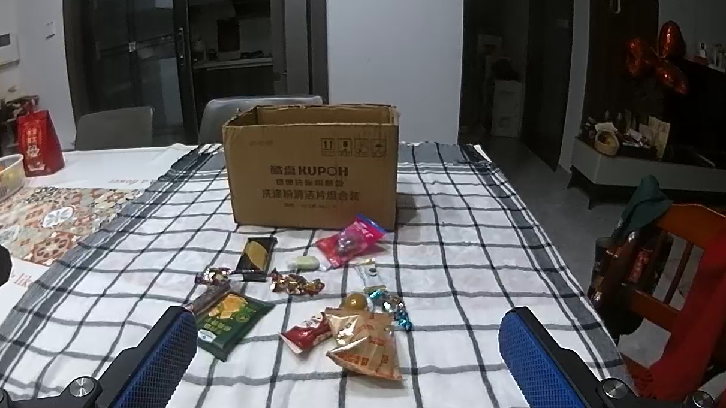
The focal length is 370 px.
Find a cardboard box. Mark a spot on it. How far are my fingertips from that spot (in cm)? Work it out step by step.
Where the fingertips would meet: pixel (351, 300), depth ≈ 12.9 cm
Cardboard box: pixel (313, 176), depth ≈ 48.5 cm
Forward = object depth - fingertip depth = 48.5 - 12.9 = 35.6 cm
Right of the fingertips ≈ -4.7 cm
Down from the fingertips ≈ -6.6 cm
Total distance = sqrt(forward^2 + right^2 + down^2) = sqrt(35.6^2 + (-4.7)^2 + (-6.6)^2) = 36.5 cm
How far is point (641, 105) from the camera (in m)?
2.036
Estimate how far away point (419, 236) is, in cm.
50.2
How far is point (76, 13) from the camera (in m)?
1.539
